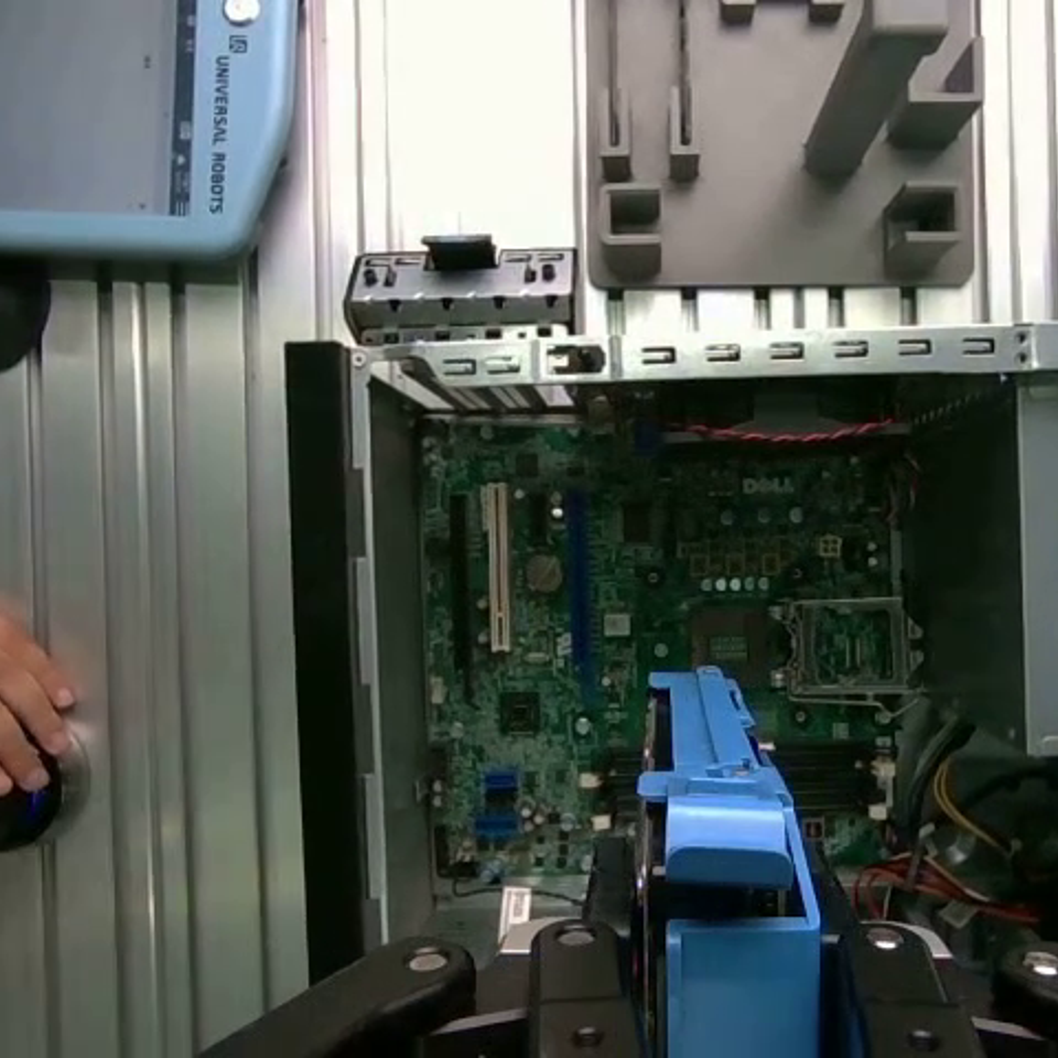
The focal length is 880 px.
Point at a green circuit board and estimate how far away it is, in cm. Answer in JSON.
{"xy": [640, 556], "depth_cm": 45.4}
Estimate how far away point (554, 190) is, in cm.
46.9
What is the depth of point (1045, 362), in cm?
29.9
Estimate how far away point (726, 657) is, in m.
0.453
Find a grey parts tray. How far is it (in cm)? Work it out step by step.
Pixel: (781, 142)
Edge pixels: (587, 143), (970, 143)
Apparent span = 970 - 587 = 383 px
Actual span ≈ 20.6 cm
Distance from the camera = focal length · actual span / apparent span = 880 · 20.6 / 383 = 47.3 cm
